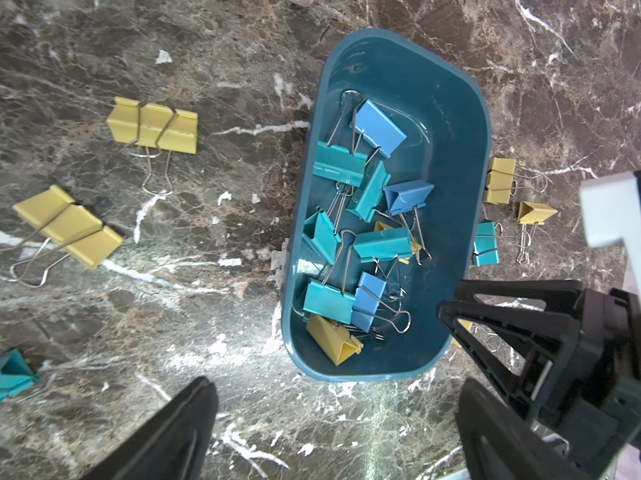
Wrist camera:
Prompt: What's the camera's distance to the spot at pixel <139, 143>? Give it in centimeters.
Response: 20 centimeters

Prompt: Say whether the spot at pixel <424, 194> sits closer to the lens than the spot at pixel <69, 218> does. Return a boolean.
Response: False

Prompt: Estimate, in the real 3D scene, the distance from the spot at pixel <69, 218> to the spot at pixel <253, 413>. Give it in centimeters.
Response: 21 centimeters

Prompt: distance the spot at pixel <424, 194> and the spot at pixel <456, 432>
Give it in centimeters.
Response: 31 centimeters

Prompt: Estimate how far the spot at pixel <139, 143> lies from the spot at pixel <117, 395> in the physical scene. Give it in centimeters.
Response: 18 centimeters

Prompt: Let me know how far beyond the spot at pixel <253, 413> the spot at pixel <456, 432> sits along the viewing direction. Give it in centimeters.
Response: 10 centimeters

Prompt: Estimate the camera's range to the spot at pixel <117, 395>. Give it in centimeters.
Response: 21 centimeters

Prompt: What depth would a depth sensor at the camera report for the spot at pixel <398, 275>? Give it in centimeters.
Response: 28 centimeters

